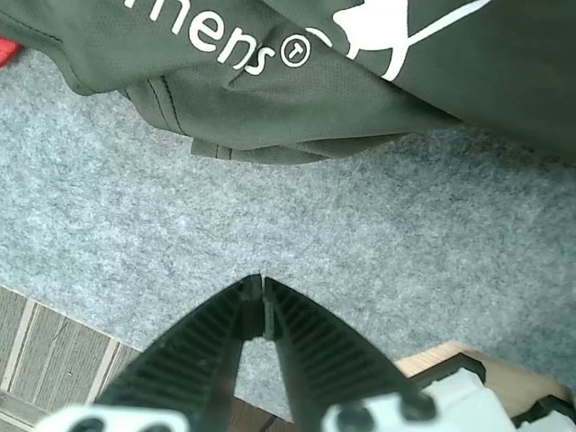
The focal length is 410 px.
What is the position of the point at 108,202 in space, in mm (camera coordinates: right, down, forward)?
(-90, -8, 207)

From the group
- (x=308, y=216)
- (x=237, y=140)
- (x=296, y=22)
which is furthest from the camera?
(x=308, y=216)

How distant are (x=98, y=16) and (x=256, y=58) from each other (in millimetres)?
57

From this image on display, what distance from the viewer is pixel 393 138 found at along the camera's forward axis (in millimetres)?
179

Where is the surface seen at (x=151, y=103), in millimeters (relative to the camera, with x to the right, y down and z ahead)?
(-58, -49, 176)

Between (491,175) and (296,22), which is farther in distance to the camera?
(491,175)

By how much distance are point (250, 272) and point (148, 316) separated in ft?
0.212

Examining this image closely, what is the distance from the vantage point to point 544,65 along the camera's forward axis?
146 millimetres

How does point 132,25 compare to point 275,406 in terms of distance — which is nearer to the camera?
point 132,25

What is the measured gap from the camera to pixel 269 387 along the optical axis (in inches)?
9.06

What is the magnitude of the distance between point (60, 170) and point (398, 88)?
16.6 centimetres

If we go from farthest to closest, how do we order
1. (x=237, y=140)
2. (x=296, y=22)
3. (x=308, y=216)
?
1. (x=308, y=216)
2. (x=237, y=140)
3. (x=296, y=22)

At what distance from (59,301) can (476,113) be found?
230mm

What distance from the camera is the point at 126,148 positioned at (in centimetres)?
19.8

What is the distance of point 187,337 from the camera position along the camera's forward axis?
101 mm

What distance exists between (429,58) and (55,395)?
1.170 m

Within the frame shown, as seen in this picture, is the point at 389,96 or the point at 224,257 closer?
the point at 389,96

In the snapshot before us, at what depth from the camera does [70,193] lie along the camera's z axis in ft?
0.683

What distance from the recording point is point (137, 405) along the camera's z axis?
0.263 ft

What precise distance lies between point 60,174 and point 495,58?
7.92 inches

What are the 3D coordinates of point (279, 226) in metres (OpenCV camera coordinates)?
(-0.003, 0.005, 0.203)

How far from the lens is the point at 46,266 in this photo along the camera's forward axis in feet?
0.728

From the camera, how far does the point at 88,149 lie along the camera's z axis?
20.0cm
